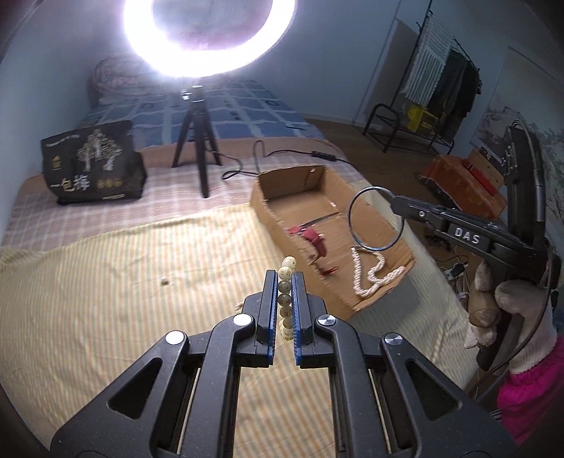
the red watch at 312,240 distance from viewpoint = 287 millimeters.
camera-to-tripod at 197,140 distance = 344 millimeters.
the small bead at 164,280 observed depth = 253 millimeters.
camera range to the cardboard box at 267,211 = 309 millimeters.
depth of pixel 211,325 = 233 millimeters.
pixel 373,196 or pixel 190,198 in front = Pixel 190,198.
